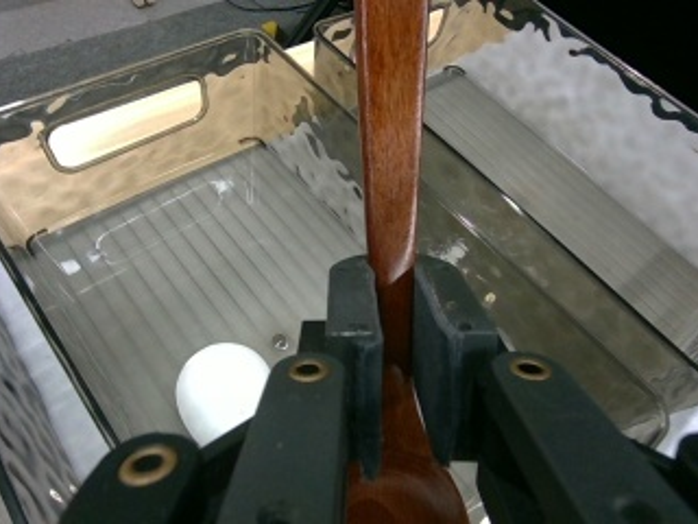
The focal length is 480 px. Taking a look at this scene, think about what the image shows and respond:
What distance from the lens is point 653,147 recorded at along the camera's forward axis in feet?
0.966

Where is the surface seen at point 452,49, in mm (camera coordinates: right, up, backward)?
(81, 166, -368)

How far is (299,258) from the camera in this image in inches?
10.54

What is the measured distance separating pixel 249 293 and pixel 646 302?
23.8 centimetres

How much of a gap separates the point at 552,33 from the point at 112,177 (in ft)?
0.947

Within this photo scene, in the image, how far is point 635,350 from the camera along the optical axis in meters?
0.190

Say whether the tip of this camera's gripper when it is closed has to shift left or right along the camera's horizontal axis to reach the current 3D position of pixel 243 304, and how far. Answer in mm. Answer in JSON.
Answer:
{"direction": "left", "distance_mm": 65}

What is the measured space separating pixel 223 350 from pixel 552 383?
17.8cm

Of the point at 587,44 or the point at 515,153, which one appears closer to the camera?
the point at 587,44

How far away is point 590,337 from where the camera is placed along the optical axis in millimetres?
180

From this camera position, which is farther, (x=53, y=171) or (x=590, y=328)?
(x=53, y=171)

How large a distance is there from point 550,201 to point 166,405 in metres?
0.266

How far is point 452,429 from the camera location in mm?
76

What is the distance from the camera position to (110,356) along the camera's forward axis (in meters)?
0.223

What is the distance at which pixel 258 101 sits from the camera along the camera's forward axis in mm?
288

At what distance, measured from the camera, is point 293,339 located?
0.790ft

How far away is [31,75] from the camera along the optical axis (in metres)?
1.170

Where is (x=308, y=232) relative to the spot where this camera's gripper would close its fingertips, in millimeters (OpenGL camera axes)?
(-34, 25, -165)

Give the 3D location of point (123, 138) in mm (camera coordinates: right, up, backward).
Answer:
(-118, 64, -246)

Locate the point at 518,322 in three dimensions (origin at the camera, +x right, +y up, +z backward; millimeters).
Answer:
(75, -27, -209)

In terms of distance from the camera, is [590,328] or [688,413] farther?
[688,413]

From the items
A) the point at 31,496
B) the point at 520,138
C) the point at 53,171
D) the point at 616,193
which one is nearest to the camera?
the point at 31,496

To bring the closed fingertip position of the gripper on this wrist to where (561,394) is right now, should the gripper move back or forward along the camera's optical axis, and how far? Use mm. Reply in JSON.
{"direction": "back", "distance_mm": 50}

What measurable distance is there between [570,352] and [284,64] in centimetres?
20.0

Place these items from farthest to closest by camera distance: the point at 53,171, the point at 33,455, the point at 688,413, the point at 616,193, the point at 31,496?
the point at 616,193 > the point at 688,413 > the point at 53,171 > the point at 33,455 > the point at 31,496

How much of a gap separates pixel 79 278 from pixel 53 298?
15 mm

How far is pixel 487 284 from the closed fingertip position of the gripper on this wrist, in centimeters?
11.3
